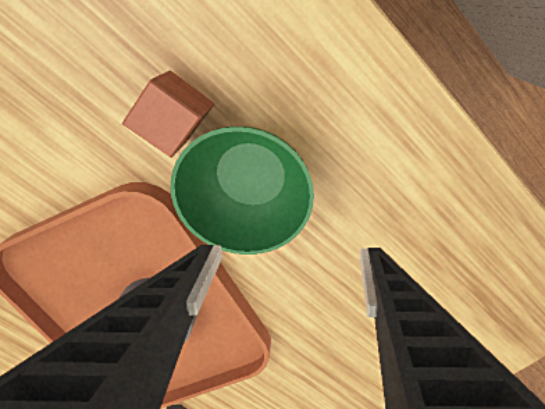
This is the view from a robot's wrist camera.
distance from camera to the tray at (114, 259)	37.3 cm
the bowl at (242, 189) depth from viewpoint	32.4 cm
measured depth of the point at (117, 18)	27.6 cm
lens-to-cube at (167, 113) distance	26.4 cm
the point at (92, 239) observed depth	36.5 cm
lens-to-point at (346, 372) distance	41.8 cm
the point at (13, 362) z distance from camera	45.4 cm
camera-to-point at (192, 127) distance	26.7 cm
